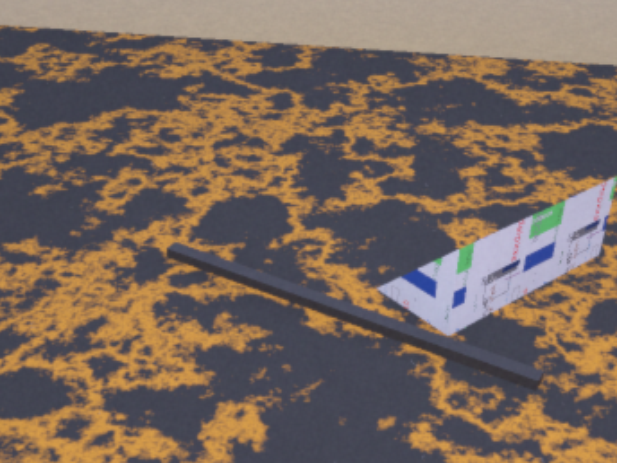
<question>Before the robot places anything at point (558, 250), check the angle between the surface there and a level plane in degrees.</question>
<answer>90</answer>
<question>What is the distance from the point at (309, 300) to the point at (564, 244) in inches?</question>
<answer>6</answer>
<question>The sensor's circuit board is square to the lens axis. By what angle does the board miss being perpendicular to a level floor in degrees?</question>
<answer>30</answer>
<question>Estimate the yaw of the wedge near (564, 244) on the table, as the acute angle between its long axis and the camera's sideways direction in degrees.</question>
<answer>38</answer>
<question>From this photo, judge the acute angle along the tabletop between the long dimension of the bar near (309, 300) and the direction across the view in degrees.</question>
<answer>32</answer>
